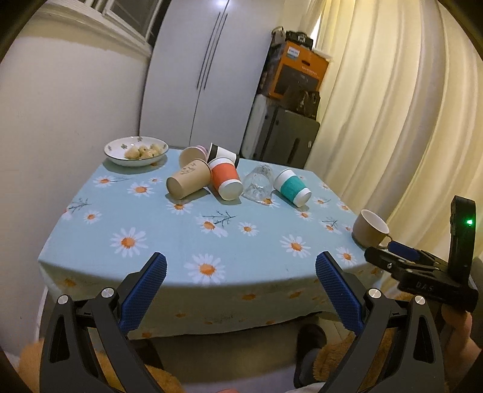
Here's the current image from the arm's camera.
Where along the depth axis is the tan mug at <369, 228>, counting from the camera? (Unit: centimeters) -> I'd say 37.6 cm.
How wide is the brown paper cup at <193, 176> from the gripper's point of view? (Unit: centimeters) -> Around 5.7 cm across.
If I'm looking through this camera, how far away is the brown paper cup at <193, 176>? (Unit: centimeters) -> Roughly 37.8 cm.
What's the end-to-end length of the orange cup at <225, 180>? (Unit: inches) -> That's around 4.3 in.
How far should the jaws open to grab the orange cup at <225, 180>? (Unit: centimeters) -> 6.1 cm wide.
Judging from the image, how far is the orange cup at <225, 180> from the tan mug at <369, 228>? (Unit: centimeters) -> Straight line: 36.5 cm.
